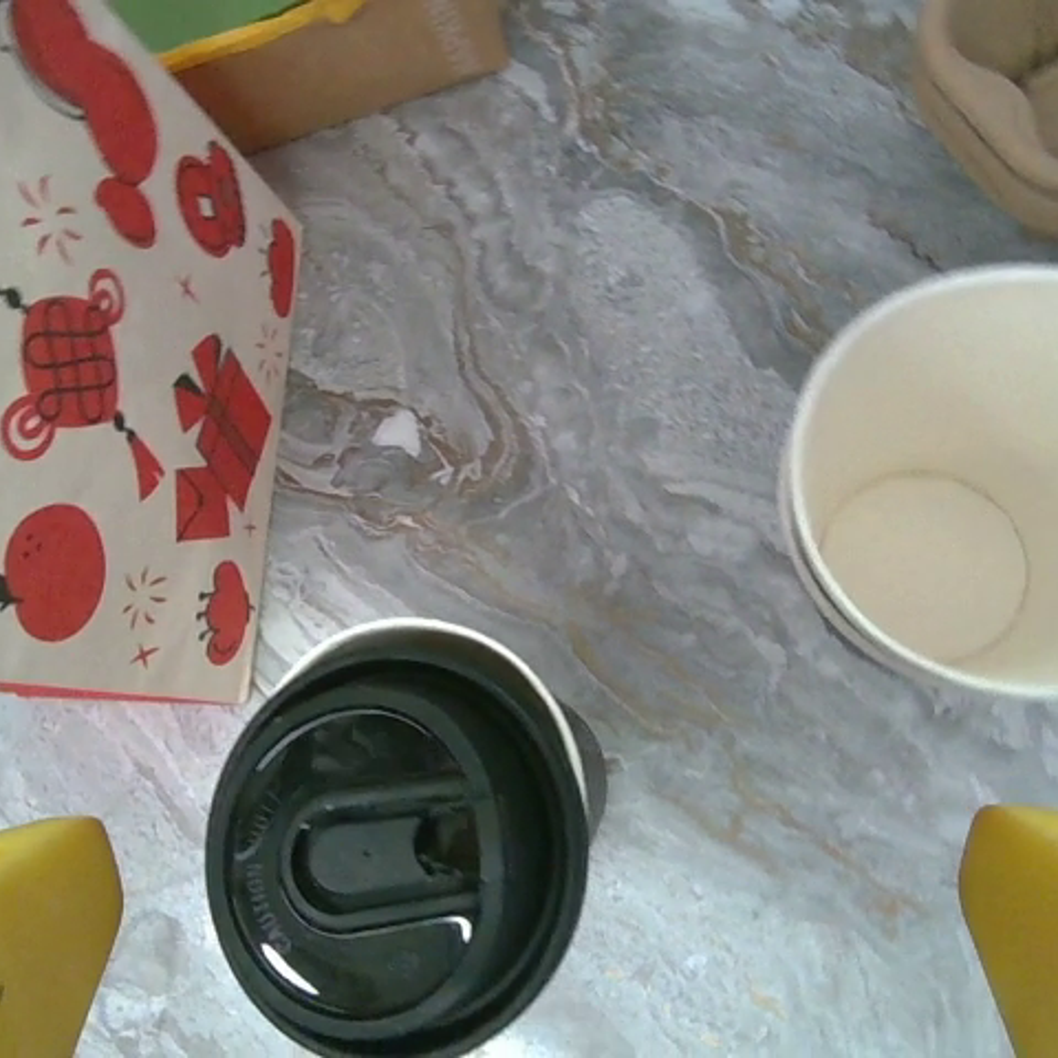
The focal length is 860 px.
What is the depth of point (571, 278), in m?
0.344
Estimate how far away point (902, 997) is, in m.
0.260
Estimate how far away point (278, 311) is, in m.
0.354
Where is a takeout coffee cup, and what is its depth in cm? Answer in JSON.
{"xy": [413, 794], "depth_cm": 17.7}
